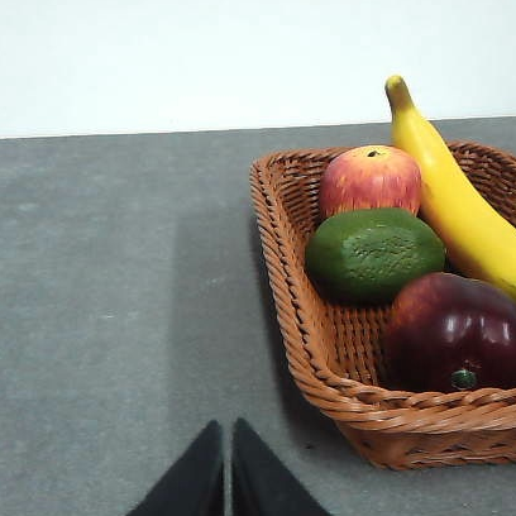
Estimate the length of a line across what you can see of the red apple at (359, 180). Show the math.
True size ≈ 6.6 cm
Endpoints: (319, 182), (421, 179)
Size in the image = √((421 − 319)² + (182 − 179)²) = 102 px
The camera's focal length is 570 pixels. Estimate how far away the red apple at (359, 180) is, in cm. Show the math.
Distance from the camera = focal length × true size / size in the image = 570 × 6.6 / 102 = 36.9 cm
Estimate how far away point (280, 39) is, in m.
0.65
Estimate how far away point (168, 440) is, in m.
0.28
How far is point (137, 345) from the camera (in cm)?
34.4
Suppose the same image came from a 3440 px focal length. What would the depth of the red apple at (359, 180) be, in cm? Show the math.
Distance from the camera = focal length × true size / size in the image = 3440 × 6.6 / 102 = 222.6 cm
